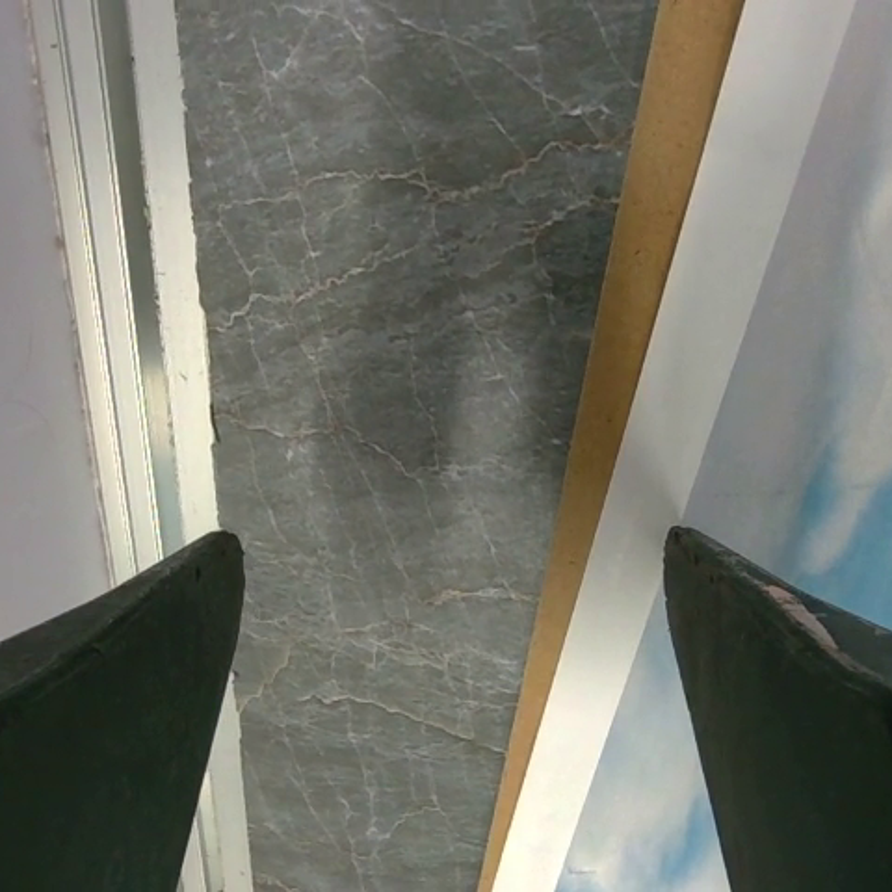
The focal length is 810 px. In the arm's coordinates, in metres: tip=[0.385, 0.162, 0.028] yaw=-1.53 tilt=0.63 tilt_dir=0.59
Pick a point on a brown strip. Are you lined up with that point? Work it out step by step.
Brown strip: at (682, 112)
Going straight down, the gripper lands at: (486, 506)
Error right in the picture ≈ 0.033 m
Error up in the picture ≈ 0.075 m
Picture right, in the arm's axes = (cos(yaw), sin(yaw)) = (cos(-1.53), sin(-1.53)) = (0.041, -0.999)
Picture up, in the arm's axes = (-sin(yaw), cos(yaw)) = (0.999, 0.041)
Move = error right × picture right + error up × picture up = 0.033 × (0.041, -0.999) + 0.075 × (0.999, 0.041) = (0.076, -0.030) m
New position = tip + move = (0.385, 0.162) + (0.076, -0.030) = (0.461, 0.132) m
Length of the move = √(0.076² + (-0.030)²) = 0.082 m
Lined up (within 0.02 m)? 0.082 ≥ 0.02, so no
